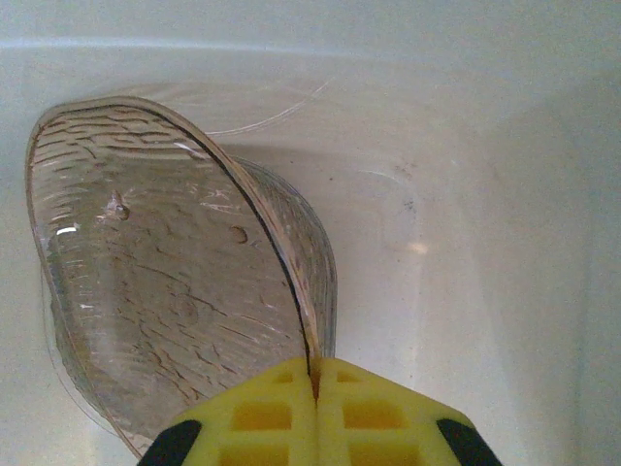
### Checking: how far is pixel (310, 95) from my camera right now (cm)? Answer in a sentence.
Pixel (310, 95) is at a depth of 19.1 cm.

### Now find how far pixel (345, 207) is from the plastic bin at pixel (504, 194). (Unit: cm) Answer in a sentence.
As the crow flies, the plastic bin at pixel (504, 194) to pixel (345, 207) is 7.7 cm.

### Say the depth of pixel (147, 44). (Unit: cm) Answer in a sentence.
The range from the camera to pixel (147, 44) is 19.8 cm.

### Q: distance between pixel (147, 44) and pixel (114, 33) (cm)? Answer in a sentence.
In the real scene, pixel (147, 44) and pixel (114, 33) are separated by 2.0 cm, point to point.

